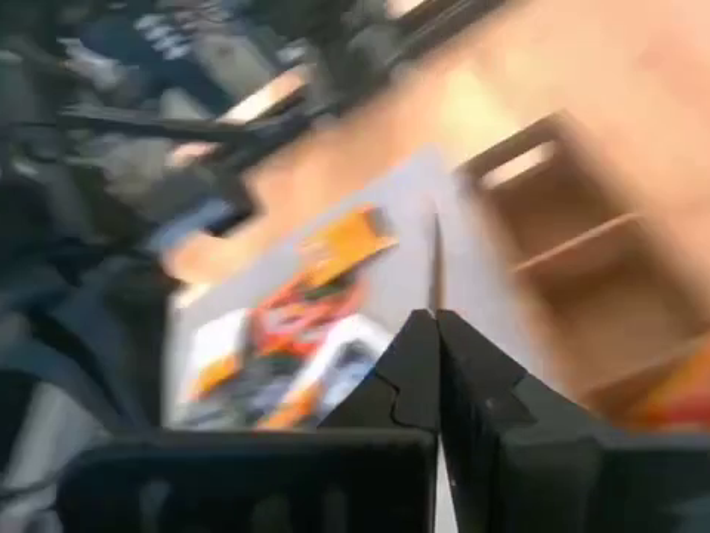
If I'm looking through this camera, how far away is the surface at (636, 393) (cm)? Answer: 21.2 cm
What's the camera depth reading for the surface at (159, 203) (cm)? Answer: 21.3 cm
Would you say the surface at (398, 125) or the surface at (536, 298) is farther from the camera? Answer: the surface at (398, 125)
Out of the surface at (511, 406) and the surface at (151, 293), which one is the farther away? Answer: the surface at (151, 293)
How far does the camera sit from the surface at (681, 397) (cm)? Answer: 19.9 cm
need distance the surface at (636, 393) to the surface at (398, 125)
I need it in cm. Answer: 35.4 cm
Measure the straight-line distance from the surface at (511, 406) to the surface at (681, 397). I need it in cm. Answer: 18.6 cm
